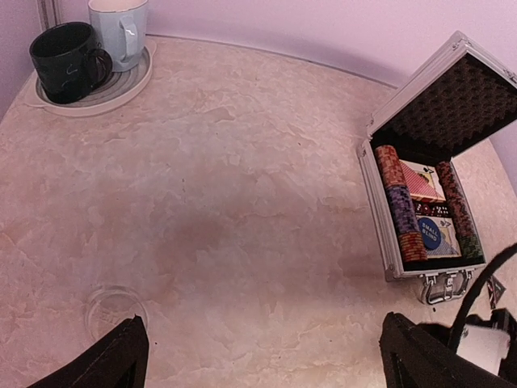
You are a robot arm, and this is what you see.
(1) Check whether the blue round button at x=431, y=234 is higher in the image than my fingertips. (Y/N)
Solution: Y
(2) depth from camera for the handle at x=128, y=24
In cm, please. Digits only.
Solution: 28.0
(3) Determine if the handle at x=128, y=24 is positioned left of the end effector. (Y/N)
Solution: Y
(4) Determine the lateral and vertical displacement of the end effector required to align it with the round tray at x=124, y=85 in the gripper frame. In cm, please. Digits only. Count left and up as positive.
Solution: 19.2, 7.1
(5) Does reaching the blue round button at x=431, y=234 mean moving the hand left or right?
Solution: right
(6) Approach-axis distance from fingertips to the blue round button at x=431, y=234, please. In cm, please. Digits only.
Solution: 22.2
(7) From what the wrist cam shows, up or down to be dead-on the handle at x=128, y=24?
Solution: up
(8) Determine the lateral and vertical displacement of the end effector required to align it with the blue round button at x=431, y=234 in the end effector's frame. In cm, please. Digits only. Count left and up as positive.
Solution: -23.9, -11.5
